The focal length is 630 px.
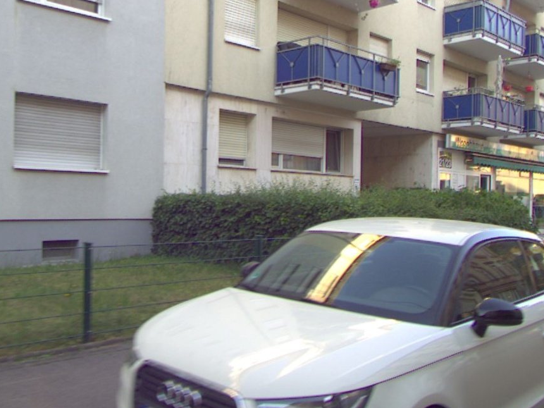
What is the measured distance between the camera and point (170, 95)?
13109 mm

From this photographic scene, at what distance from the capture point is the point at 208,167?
553 inches

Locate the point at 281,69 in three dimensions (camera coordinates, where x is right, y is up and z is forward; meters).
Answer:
(0.18, 3.15, 15.58)

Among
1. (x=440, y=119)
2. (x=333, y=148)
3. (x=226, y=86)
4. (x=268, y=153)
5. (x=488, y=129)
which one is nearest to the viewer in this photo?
(x=226, y=86)

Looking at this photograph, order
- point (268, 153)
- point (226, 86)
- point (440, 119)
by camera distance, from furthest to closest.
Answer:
point (440, 119), point (268, 153), point (226, 86)

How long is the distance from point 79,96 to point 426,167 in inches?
565

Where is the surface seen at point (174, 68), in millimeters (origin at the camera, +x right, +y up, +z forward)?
(-2047, 2746, 13068)

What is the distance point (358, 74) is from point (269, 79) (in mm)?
2264

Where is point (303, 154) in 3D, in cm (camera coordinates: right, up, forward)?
(81, 130, 1759)

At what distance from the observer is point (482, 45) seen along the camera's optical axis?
23.5 meters

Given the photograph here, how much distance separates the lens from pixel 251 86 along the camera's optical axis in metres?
15.0

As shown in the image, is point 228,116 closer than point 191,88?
No

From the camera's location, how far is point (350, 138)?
739 inches

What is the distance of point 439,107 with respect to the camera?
2235cm

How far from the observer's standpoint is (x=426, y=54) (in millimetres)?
21887

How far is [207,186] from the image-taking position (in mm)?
14034

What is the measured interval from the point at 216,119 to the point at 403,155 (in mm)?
10629

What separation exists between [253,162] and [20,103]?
6.40 m

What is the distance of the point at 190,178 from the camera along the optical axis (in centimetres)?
1364

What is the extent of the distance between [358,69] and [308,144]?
94.2 inches

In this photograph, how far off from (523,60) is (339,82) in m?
11.0

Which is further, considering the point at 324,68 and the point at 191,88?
the point at 324,68

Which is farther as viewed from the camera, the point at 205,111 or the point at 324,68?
the point at 324,68
